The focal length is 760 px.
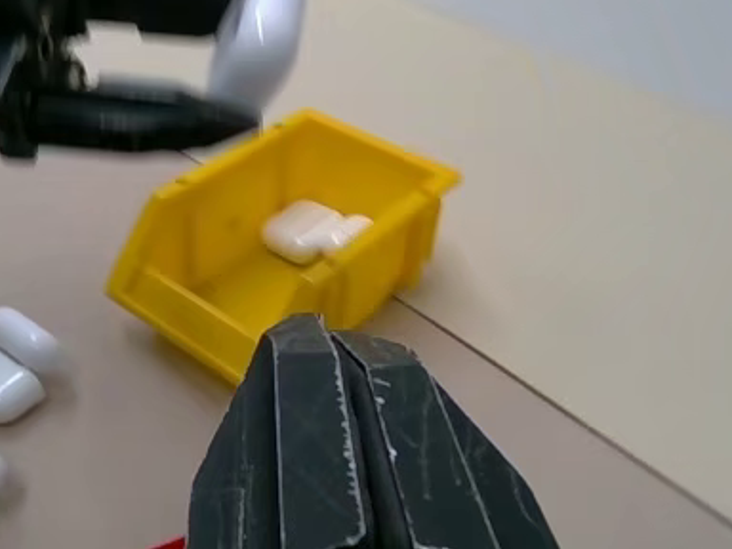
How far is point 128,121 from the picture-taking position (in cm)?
24.5

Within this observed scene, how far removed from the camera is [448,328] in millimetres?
431

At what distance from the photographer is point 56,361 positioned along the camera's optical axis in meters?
0.356

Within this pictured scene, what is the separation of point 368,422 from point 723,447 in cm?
37.5

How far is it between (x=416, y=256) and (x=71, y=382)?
201 mm

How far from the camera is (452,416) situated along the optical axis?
0.072 m

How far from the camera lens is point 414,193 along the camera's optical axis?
0.416 meters

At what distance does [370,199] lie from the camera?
46.5cm

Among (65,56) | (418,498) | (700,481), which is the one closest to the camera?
(418,498)

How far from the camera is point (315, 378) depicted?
0.073 metres

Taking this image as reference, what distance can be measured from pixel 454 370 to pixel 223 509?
0.354 meters

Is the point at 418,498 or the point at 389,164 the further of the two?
the point at 389,164

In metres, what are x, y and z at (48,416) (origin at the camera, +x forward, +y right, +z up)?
(0.355, -0.157, -0.070)

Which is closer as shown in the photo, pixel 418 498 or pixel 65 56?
pixel 418 498

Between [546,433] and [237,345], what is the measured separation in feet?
0.527

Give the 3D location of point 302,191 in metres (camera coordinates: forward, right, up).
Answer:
(0.485, -0.042, 0.053)

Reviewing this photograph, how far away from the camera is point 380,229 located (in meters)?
0.386

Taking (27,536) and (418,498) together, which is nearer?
(418,498)

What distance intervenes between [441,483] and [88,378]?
347mm

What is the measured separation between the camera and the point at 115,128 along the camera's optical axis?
0.805ft

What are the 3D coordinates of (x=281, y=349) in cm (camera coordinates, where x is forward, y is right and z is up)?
(7.8, -0.9, -0.8)

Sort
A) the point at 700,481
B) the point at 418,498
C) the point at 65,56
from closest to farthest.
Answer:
the point at 418,498 < the point at 65,56 < the point at 700,481
